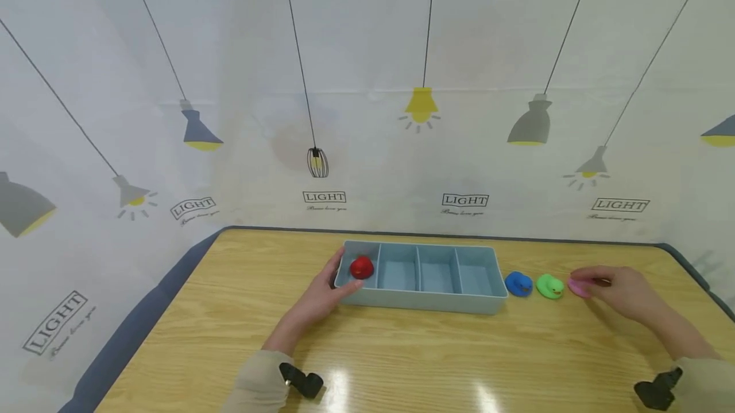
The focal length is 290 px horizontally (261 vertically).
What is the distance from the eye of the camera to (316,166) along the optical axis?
564 mm

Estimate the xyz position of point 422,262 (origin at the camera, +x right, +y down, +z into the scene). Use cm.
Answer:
(11.6, 12.9, 59.8)

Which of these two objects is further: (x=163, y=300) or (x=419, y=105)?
(x=163, y=300)

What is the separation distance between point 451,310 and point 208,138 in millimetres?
555

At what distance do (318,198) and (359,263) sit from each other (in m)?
0.18

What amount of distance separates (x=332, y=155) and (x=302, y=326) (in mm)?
332

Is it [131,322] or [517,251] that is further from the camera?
[517,251]

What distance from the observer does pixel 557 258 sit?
614mm

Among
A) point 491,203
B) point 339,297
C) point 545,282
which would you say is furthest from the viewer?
point 491,203

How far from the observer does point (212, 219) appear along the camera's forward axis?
66.5 centimetres

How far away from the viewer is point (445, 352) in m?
0.46

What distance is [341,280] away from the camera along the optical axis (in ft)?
1.93

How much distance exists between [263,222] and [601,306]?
27.67 inches

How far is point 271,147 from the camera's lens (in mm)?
543

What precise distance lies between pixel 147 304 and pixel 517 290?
27.04 inches

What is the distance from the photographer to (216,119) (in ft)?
1.63

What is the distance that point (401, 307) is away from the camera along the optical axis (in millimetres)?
523

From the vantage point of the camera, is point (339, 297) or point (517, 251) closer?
point (339, 297)

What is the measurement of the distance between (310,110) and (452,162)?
0.28 meters

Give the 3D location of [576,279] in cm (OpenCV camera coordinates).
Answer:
(38.4, 14.8, 52.6)

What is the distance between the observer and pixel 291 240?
0.69 m

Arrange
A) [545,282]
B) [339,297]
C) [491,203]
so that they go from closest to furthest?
[339,297]
[545,282]
[491,203]

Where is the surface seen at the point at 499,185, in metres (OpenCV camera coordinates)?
(0.258, -0.046, 0.561)
